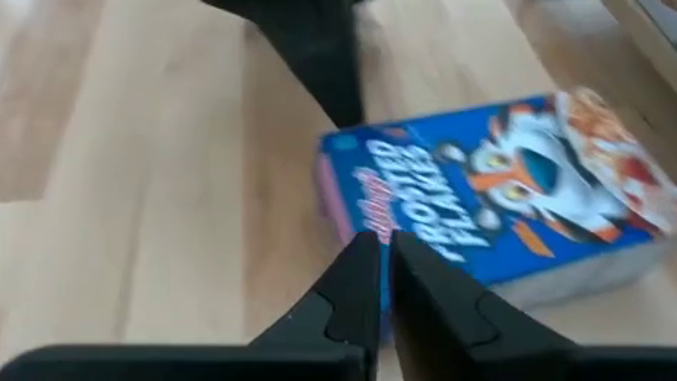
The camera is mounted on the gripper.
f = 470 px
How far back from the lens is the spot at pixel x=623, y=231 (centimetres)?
16.2 centimetres.

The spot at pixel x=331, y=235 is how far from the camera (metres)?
0.203 metres.

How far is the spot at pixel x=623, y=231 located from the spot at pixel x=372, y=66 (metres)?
0.158 metres.

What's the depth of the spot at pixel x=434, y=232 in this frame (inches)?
6.3 inches.

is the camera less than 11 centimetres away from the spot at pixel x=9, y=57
Nope.

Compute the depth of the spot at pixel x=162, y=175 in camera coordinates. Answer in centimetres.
21.6 centimetres.

